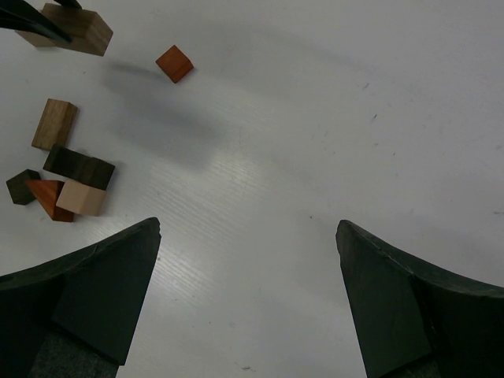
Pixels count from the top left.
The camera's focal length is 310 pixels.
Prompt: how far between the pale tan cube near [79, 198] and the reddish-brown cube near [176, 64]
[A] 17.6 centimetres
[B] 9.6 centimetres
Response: [A] 17.6 centimetres

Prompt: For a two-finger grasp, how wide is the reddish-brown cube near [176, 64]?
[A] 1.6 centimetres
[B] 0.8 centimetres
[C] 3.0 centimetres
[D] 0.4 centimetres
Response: [C] 3.0 centimetres

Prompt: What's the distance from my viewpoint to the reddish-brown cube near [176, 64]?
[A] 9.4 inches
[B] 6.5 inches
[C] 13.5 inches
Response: [C] 13.5 inches

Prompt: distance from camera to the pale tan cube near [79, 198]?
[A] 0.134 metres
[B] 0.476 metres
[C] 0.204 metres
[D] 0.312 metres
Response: [D] 0.312 metres

